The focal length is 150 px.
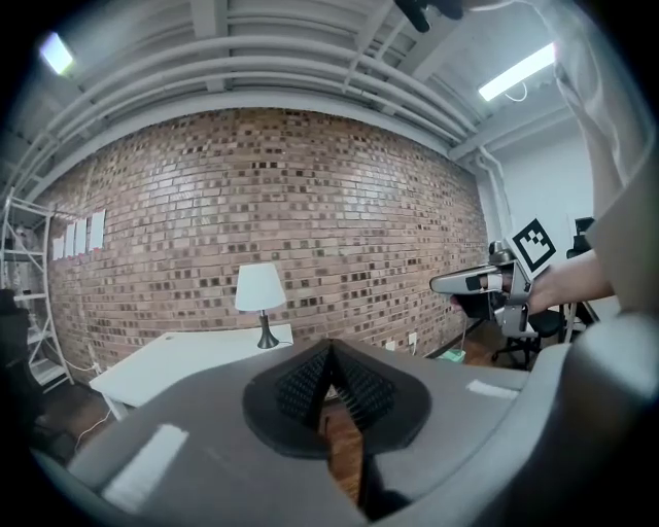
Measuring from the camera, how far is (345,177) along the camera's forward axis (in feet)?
3.446

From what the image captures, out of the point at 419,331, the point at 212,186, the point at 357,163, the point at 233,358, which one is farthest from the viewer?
the point at 419,331

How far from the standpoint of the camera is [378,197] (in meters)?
1.132

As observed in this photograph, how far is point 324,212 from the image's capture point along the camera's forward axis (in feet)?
3.253

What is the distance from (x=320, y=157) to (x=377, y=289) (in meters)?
1.046

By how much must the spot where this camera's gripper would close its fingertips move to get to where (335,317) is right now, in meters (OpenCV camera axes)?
(0.035, 0.309, 0.877)

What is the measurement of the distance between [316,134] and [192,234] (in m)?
1.120

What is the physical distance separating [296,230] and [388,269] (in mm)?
730

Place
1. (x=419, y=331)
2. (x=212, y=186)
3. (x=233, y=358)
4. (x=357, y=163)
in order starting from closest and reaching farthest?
1. (x=233, y=358)
2. (x=212, y=186)
3. (x=357, y=163)
4. (x=419, y=331)

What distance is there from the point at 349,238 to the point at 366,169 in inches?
23.75

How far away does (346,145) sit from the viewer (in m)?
1.070

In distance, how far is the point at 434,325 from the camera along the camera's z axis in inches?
51.01

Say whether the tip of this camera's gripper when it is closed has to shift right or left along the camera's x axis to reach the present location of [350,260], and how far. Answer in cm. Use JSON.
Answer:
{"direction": "right", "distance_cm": 13.9}

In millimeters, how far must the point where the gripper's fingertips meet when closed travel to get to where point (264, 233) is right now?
884

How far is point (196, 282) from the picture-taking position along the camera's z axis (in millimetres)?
736

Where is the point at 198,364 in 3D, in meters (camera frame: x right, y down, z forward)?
(-0.498, 0.393, 0.423)

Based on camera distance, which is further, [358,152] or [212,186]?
[358,152]

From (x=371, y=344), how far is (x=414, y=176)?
1.561 metres

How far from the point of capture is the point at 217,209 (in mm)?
786

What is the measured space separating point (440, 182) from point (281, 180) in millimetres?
1700

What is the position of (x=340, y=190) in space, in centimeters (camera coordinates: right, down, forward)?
(8.2, -50.4, 103.2)

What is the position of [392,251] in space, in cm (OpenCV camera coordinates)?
(49.7, -8.4, 115.2)

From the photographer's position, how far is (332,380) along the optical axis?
9.6cm

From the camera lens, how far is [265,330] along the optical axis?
619 mm

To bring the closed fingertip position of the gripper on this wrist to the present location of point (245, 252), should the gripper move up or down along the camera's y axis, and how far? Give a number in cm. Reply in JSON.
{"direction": "up", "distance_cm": 11.0}

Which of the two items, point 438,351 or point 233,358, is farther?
point 438,351
